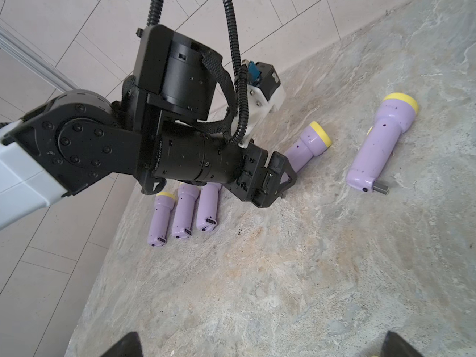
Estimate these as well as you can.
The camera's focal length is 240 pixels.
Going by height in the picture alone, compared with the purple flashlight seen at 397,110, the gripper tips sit lower.
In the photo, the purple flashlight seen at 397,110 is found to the right of the gripper.
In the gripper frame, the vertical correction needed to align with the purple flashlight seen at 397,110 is 0.050 meters up.
